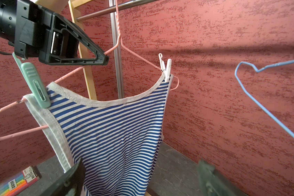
How far must you still advance to be level with the white clothespin at <167, 73> (m)? Answer: approx. 0.254 m
What about the mint clothespin at <35, 85>, within 0.1 m of the jaw tips? (yes/no) Answer: no
Could you tell me how far to the left or right the white clothespin at <167, 73> is from the fingers (m)? Answer: right 0.072 m
According to the camera on the gripper, do we move up or down to point at the white clothespin at <167, 73>? Answer: up
